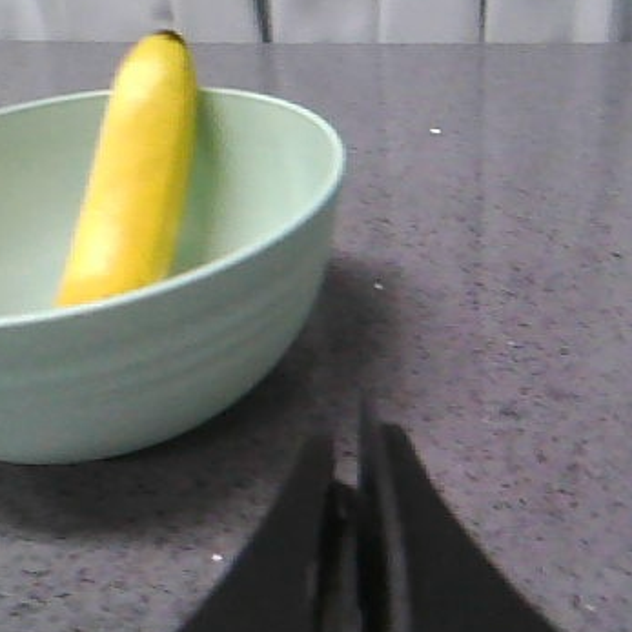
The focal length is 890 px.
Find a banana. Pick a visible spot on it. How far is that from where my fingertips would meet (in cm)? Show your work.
Where the fingertips would meet: pixel (359, 500), depth ≈ 11.7 cm
Banana: pixel (137, 179), depth ≈ 36.6 cm
Forward = object depth - fingertip depth = 36.6 - 11.7 = 24.9 cm
Right of the fingertips ≈ -8.4 cm
Down from the fingertips ≈ -6.2 cm
Straight-line distance = √(forward² + right² + down²) = √(24.9² + (-8.4)² + (-6.2)²) = 27.0 cm
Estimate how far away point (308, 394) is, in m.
0.361
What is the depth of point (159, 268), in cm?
36.7
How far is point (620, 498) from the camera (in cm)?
30.2
